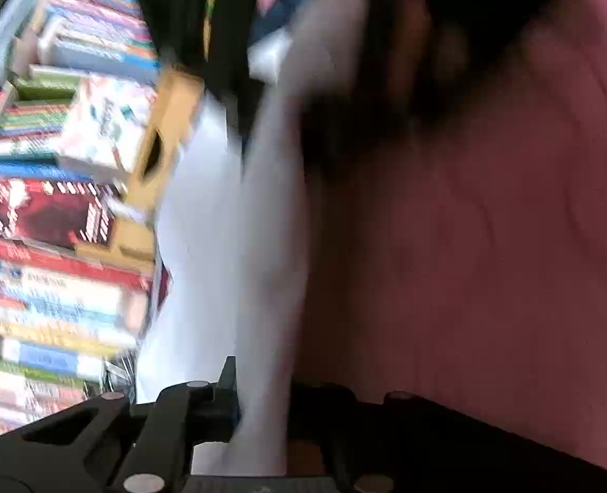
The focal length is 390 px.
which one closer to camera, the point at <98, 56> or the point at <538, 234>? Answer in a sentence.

Of the point at <538, 234> and the point at <98, 56>, the one nearer the lens is the point at <538, 234>.

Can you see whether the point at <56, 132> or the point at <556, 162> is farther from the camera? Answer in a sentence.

Of the point at <56, 132> and the point at <556, 162>, the more distant from the viewpoint is the point at <56, 132>.

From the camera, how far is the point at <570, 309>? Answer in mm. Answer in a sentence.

Looking through the camera, the point at <570, 309> is about 70 millimetres away.

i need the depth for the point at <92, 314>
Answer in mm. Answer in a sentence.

In this image, the depth of the point at <92, 314> is roughly 385 millimetres.

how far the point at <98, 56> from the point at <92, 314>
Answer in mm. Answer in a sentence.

A string stretched from the point at <98, 56> to the point at <92, 314> would measure 335 millimetres.

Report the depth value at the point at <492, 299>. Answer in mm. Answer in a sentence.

The depth of the point at <492, 299> is 91 millimetres.

